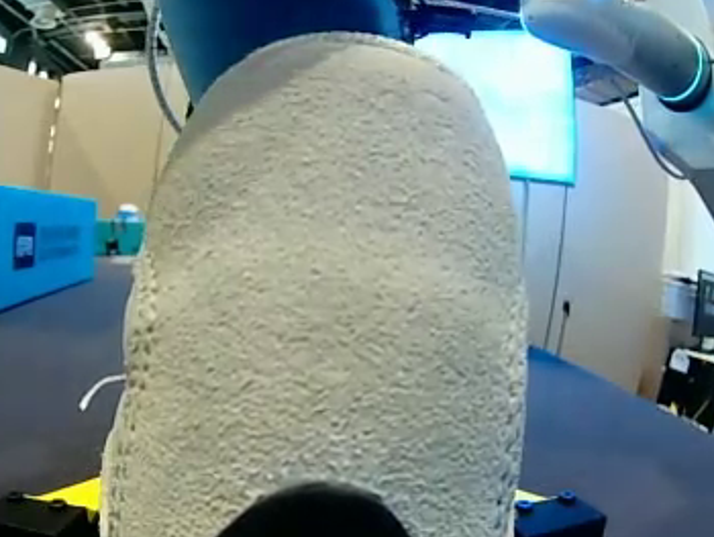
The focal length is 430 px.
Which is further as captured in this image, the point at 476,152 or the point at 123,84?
the point at 123,84

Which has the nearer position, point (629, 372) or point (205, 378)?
point (205, 378)

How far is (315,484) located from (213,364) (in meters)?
0.026

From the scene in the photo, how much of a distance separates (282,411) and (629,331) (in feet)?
9.584

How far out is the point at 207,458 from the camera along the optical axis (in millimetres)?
62

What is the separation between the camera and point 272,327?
0.070 metres

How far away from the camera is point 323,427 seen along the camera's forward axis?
0.065 metres

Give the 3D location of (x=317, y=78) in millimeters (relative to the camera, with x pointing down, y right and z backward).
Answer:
(-41, -7, -87)

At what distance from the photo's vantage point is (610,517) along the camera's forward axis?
0.148m

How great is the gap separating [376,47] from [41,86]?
3189mm

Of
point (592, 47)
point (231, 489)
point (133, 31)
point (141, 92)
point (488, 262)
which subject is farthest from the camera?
point (133, 31)

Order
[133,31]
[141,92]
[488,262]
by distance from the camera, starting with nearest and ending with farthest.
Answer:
[488,262]
[141,92]
[133,31]

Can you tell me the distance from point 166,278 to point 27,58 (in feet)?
22.821

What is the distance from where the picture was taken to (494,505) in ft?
0.223

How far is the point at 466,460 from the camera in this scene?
6.8 centimetres

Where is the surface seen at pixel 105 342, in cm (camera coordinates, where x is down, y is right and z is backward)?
(6.0, -21.3, -31.9)

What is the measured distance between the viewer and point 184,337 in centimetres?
6.9

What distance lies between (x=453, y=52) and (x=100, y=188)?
2.126 meters

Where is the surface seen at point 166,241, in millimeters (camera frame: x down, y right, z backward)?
(-6, -36, -77)

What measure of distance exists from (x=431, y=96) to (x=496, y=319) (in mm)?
50

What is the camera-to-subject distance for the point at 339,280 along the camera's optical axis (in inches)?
2.88

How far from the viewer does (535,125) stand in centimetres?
153.8

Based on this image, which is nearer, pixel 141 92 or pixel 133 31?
pixel 141 92
